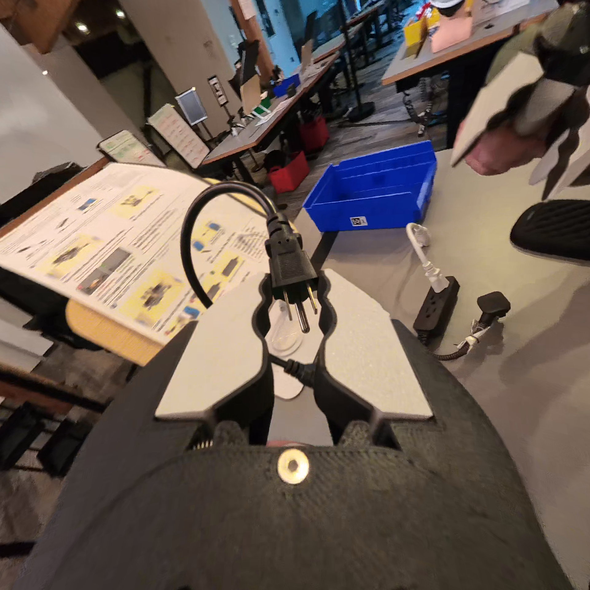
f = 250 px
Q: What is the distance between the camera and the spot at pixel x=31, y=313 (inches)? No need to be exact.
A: Looking through the camera, the spot at pixel x=31, y=313 is about 60 inches away.
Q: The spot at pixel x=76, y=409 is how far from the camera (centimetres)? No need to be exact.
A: The spot at pixel x=76, y=409 lies at roughly 207 centimetres from the camera.
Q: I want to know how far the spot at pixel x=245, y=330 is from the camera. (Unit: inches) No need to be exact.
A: The estimated depth of the spot at pixel x=245, y=330 from the camera is 3 inches.
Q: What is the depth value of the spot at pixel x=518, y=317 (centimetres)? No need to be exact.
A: Measured from the camera, the spot at pixel x=518, y=317 is 38 centimetres away.
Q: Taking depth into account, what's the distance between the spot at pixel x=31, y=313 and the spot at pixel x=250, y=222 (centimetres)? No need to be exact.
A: The straight-line distance between the spot at pixel x=31, y=313 and the spot at pixel x=250, y=222 is 187 centimetres.
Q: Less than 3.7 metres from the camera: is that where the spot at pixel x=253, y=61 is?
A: yes
